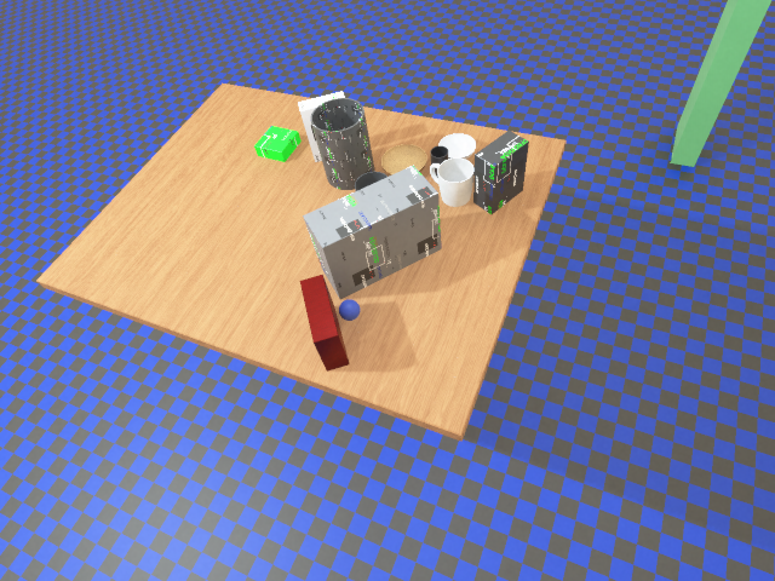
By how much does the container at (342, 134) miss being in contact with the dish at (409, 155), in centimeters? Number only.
1.8
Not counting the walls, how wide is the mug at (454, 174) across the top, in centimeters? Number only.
7.2
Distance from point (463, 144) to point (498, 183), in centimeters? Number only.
22.6
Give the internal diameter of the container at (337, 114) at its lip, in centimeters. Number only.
10.7
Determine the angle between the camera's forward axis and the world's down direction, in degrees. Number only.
36
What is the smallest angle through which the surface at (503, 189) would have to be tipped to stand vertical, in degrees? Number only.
0
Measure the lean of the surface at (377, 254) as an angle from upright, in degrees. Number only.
0
